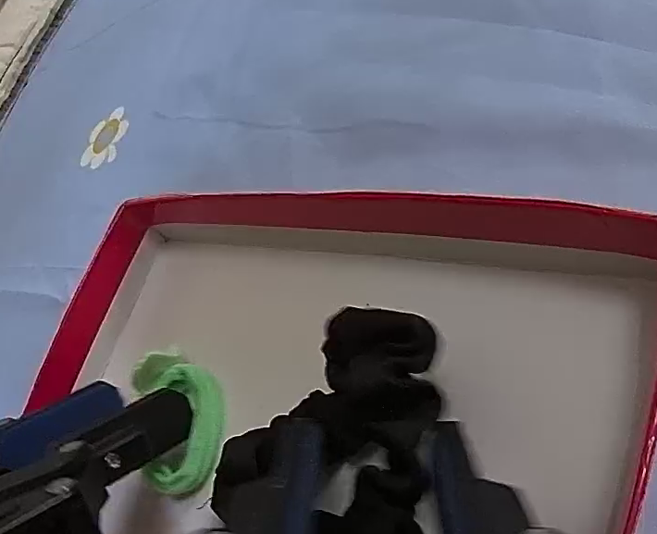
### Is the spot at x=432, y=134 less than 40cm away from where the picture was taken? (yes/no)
yes

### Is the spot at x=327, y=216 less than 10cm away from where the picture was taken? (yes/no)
no

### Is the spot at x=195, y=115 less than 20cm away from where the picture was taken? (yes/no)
no

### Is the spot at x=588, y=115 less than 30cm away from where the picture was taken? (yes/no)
yes

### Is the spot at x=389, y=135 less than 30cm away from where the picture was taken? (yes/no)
yes

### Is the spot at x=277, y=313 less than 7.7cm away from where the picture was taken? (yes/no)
no

